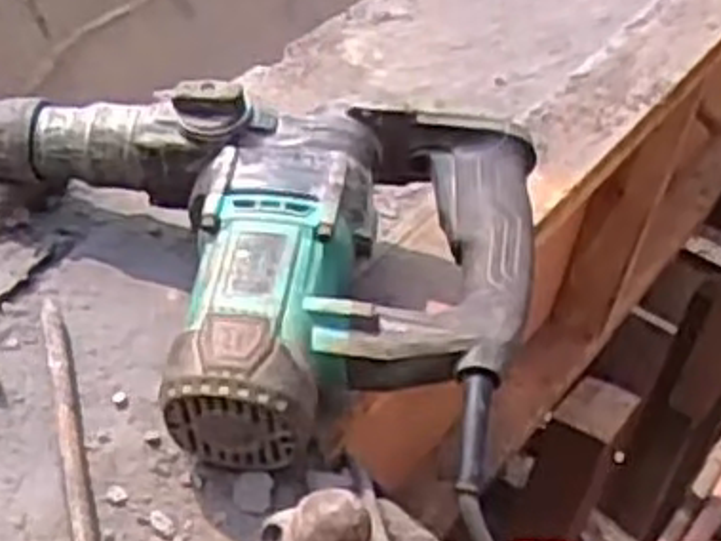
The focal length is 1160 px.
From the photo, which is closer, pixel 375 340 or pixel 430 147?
pixel 375 340

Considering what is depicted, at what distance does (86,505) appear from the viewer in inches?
23.10

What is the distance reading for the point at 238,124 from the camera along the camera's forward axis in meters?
0.683

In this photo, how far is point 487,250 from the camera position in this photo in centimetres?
64.5

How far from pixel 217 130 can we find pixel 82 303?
5.40 inches

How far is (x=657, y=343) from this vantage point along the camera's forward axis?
260.4 cm

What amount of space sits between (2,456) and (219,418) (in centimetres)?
12.9

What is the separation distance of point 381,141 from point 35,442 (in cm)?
27.1

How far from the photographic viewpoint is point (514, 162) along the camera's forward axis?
0.681 metres

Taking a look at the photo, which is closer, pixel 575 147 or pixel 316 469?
pixel 316 469

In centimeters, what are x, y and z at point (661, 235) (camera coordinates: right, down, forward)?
(33.4, -4.0, 135.4)

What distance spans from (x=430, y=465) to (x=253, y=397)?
19.79 inches

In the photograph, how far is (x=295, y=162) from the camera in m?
0.671

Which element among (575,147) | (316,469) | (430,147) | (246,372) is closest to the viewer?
(246,372)

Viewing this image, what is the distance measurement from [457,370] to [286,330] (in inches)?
3.65

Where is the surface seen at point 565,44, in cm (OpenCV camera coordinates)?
(17.1, -19.1, 100.3)

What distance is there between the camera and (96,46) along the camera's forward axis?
1.129 metres

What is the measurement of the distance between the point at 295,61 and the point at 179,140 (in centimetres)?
26.7

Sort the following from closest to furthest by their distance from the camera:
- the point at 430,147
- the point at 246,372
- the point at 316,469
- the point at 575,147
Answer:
the point at 246,372
the point at 316,469
the point at 430,147
the point at 575,147

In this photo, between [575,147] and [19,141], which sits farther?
[575,147]

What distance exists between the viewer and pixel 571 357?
1.239 m

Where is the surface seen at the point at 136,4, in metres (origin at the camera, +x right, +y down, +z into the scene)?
(-0.229, -0.271, 1.157)

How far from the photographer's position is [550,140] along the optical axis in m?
0.876
